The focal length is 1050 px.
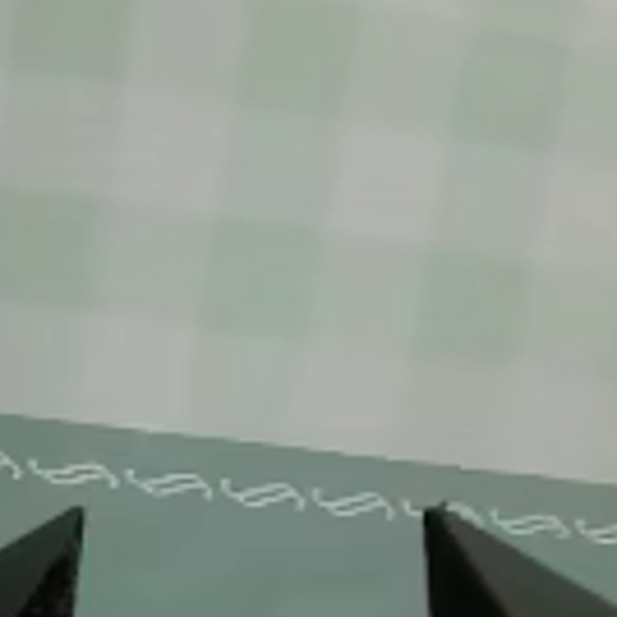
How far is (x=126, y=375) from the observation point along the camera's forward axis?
38.2 centimetres

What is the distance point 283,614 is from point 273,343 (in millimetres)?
105

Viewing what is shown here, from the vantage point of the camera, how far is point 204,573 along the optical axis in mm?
395

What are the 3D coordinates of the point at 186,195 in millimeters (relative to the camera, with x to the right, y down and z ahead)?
(-44, -41, 379)

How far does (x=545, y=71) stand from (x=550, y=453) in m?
0.14

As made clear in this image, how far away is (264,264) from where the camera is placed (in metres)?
0.39

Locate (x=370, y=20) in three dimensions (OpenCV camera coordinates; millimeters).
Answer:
(22, -103, 384)

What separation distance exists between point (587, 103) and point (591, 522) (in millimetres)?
162

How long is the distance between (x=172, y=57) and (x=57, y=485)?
6.29 inches

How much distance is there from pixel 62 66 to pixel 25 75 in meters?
0.01

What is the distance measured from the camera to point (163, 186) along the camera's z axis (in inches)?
14.84

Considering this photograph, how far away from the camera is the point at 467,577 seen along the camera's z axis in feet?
0.56

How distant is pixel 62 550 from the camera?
0.563 ft

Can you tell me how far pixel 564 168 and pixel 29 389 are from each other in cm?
21.5

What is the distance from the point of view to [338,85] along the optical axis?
1.262 feet

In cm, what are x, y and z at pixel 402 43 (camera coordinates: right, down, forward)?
(3.4, -9.6, 38.7)

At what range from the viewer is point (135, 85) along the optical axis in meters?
0.37

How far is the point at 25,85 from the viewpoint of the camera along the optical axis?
36.4cm
